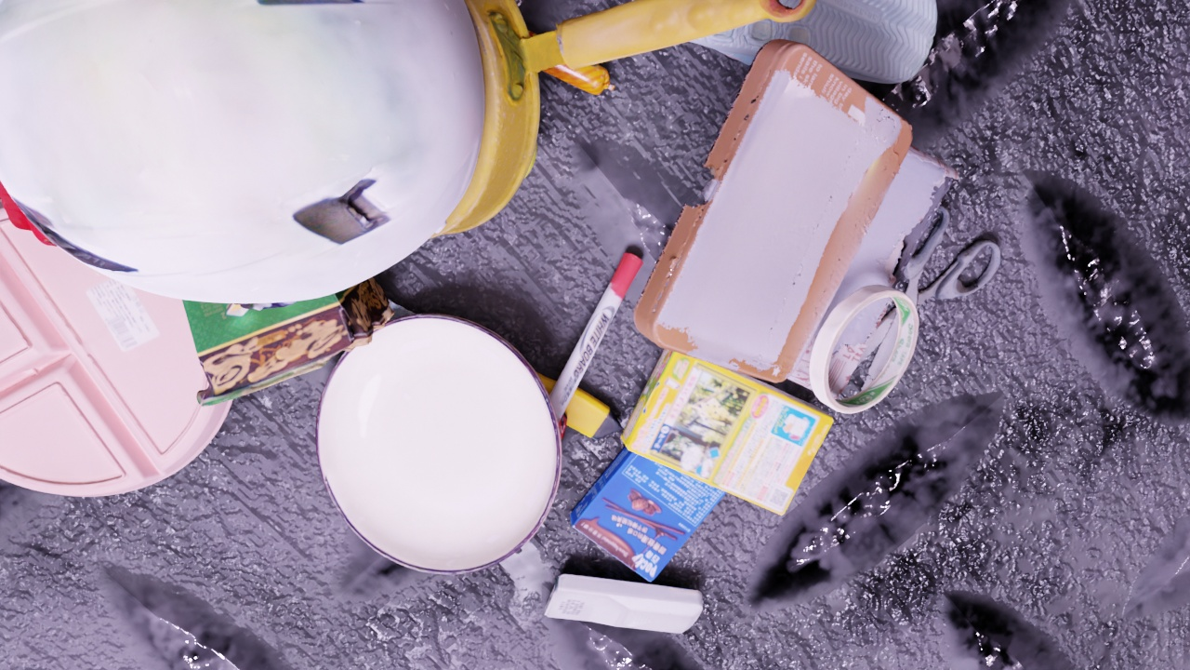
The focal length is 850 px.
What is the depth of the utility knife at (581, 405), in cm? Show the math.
Edges: (392, 301), (606, 436)
Real size across the line of sight ≈ 19.4 cm
Size in pixels = √((606 − 392)² + (436 − 301)²) = 253 px
Distance = focal length × real size / size in pixels = 850 × 19.4 / 253 = 65.2 cm
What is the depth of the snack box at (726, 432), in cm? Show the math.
Edges: (642, 390), (811, 463)
Real size across the line of sight ≈ 14.0 cm
Size in pixels = √((811 − 642)² + (463 − 390)²) = 184 px
Distance = focal length × real size / size in pixels = 850 × 14.0 / 184 = 64.7 cm
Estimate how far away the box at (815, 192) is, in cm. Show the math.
Edges: (834, 65), (671, 351)
Real size across the line of sight ≈ 21.4 cm
Size in pixels = √((834 − 671)² + (351 − 65)²) = 329 px
Distance = focal length × real size / size in pixels = 850 × 21.4 / 329 = 55.3 cm
